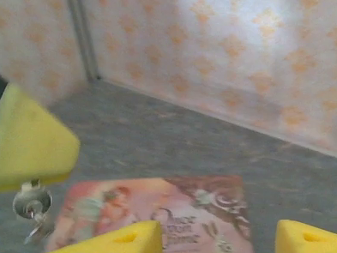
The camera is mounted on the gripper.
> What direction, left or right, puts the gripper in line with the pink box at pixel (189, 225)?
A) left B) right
A
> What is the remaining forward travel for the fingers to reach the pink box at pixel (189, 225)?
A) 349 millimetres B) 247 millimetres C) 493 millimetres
B
